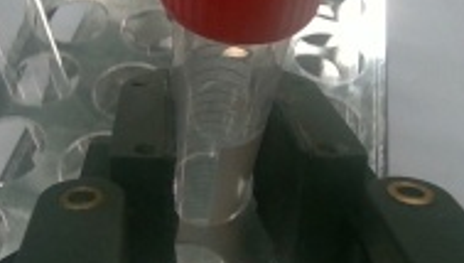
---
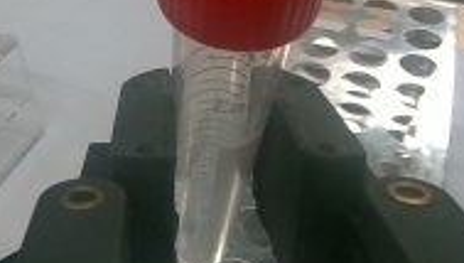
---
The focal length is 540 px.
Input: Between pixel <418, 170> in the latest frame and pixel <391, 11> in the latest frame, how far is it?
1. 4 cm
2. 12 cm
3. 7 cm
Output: 2.
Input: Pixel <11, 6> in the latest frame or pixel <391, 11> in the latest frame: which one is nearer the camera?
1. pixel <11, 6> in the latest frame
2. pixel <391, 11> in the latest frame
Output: 2.
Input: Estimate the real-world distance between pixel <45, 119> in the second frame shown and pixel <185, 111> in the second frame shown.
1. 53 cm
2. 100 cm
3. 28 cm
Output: 3.
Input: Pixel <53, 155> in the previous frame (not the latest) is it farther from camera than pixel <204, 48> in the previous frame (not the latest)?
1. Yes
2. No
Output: 1.
